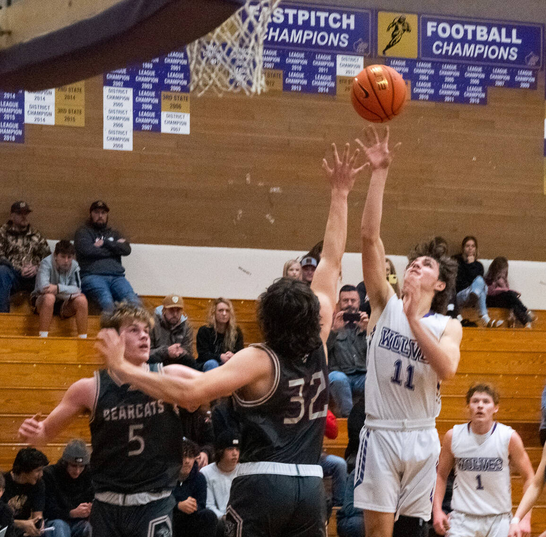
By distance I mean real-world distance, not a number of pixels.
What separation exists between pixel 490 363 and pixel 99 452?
38.9 feet

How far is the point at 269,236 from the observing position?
23.4 metres

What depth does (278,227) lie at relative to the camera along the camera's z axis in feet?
76.8

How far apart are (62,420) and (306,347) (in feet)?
5.50

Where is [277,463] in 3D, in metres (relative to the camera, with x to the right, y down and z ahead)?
(0.02, 0.81, 6.75)

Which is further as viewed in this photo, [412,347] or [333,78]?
[333,78]

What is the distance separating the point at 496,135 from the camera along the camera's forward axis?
2483 centimetres

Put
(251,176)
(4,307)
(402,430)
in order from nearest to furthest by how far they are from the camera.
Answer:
(402,430)
(4,307)
(251,176)

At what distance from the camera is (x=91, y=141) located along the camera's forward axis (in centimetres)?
2234

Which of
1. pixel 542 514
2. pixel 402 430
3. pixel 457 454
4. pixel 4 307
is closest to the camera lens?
pixel 402 430

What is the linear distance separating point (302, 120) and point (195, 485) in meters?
11.5

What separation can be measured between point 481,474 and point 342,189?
397 cm

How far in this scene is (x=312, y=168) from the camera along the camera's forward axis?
23.7 metres

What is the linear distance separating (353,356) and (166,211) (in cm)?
794

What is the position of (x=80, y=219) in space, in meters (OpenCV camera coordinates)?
(-2.61, -0.66, 22.05)

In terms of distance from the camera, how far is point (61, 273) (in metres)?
19.2

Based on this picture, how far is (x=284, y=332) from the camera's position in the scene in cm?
685

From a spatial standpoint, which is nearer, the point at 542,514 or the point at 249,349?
the point at 249,349

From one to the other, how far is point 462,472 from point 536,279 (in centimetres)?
1279

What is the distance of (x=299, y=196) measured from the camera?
2359 centimetres

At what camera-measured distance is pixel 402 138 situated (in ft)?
79.5

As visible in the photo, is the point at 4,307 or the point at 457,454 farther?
the point at 4,307

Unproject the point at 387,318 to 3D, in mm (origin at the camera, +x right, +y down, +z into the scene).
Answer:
(680, 297, 9633)
